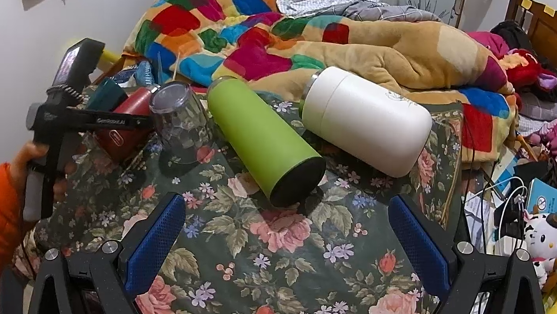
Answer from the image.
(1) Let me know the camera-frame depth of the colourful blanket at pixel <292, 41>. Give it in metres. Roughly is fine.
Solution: 0.70 m.
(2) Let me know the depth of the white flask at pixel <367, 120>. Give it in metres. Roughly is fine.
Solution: 0.23 m.
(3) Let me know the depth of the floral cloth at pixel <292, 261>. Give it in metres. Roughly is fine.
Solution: 0.20 m.
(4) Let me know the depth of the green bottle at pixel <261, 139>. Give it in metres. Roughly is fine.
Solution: 0.23 m.
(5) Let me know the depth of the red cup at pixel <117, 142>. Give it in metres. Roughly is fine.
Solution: 0.27 m.
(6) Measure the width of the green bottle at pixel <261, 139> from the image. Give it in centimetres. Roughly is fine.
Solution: 6 cm.
